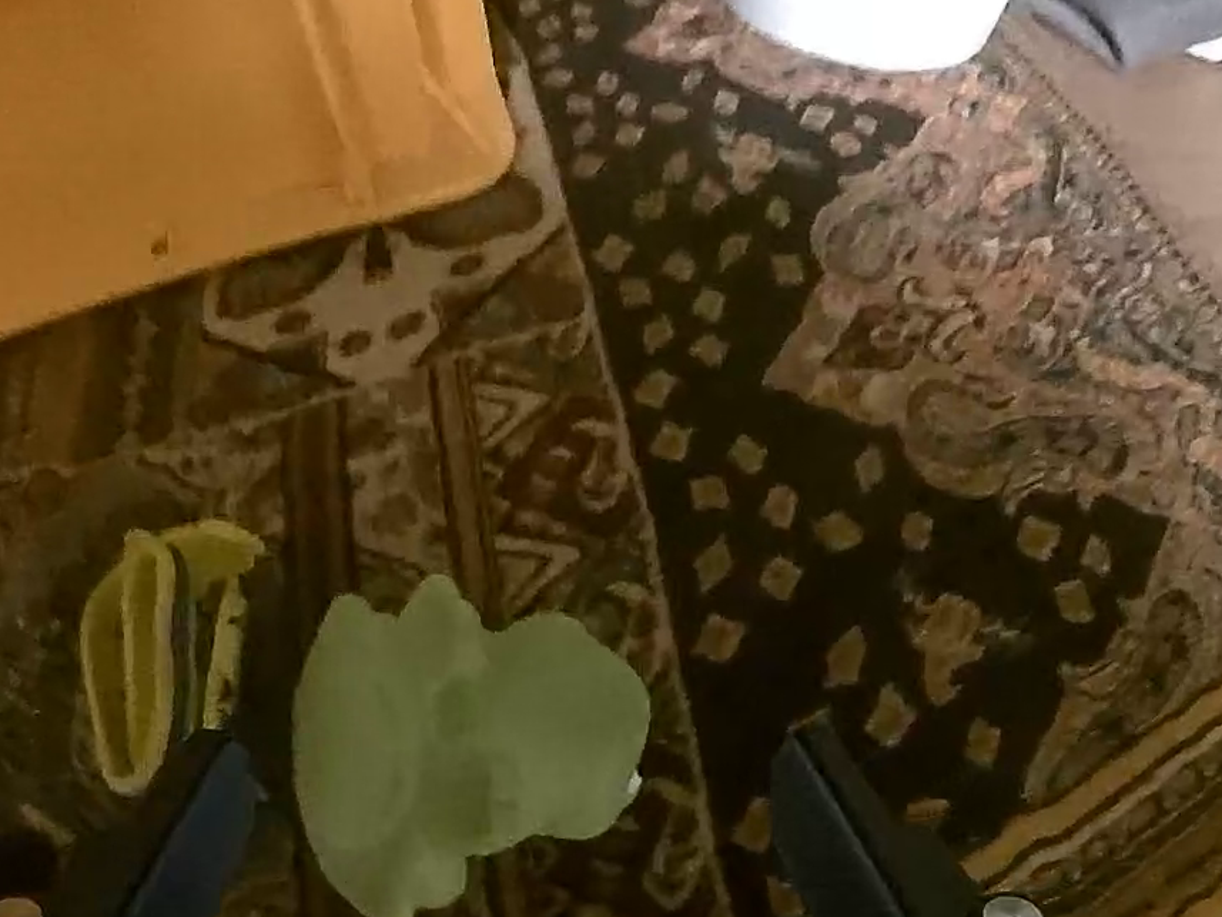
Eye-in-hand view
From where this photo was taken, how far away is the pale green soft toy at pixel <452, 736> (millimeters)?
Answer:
about 126 millimeters
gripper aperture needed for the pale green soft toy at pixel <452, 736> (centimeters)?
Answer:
about 4.0 centimeters
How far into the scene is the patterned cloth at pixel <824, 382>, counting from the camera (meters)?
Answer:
about 0.191 meters
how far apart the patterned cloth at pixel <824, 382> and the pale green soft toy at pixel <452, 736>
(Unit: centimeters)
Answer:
about 12.0 centimeters
